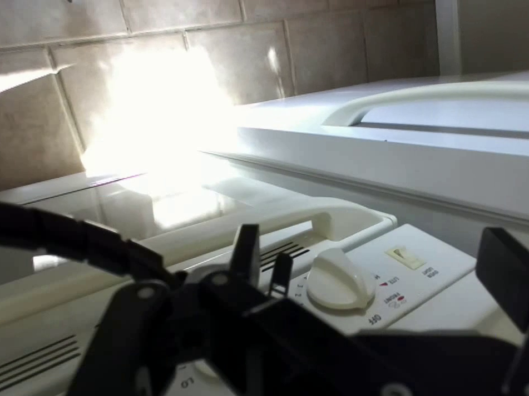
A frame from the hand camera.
If the camera pans right, does the small cream rocker switch located at (406, 257) leave the frame earlier or later than whatever is at the centre right now?
[A] earlier
[B] later
[B] later
Where should a robot be, left or right of the small cream rocker switch located at (406, 257), to pull it away from the side edge of the picture it's nearest?
[A] left
[B] right
[A] left
